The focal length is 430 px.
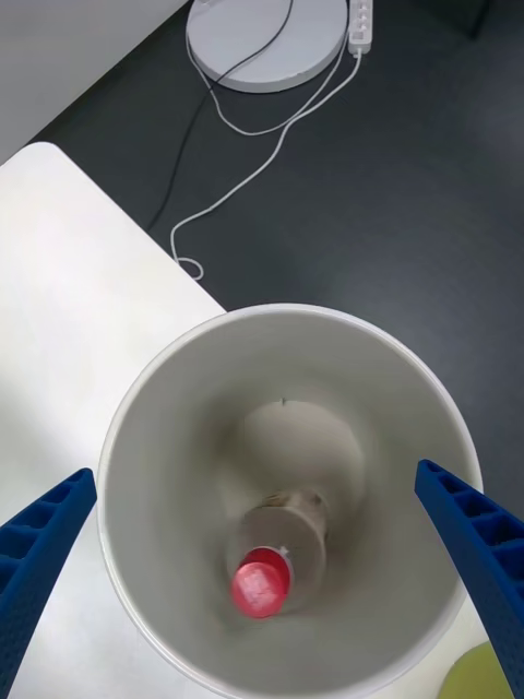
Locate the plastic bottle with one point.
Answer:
(277, 545)

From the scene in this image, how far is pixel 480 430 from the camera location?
113.0 centimetres

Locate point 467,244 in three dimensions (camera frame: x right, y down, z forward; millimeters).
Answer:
(628, -326, 1276)

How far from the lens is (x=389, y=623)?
0.791 feet

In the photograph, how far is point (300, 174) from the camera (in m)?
1.41

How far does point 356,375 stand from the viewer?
32.2 centimetres

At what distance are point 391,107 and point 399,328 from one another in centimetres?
78.3

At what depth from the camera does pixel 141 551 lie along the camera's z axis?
0.867ft

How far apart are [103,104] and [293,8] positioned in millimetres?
781

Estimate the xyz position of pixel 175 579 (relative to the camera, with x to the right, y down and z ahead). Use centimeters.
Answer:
(-5.4, 14.9, 28.1)

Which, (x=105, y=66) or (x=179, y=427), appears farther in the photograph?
(x=105, y=66)

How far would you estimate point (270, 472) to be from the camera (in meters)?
0.46

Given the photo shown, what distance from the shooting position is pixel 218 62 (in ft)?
4.98

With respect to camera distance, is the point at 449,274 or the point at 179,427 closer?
the point at 179,427

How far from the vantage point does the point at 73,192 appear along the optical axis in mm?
576

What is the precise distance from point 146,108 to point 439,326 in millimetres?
1297

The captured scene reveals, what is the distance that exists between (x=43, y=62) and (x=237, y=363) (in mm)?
1688

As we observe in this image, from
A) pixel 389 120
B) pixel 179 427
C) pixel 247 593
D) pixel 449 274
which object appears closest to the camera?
pixel 247 593

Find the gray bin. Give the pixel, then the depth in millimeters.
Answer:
(164, 459), 320 millimeters
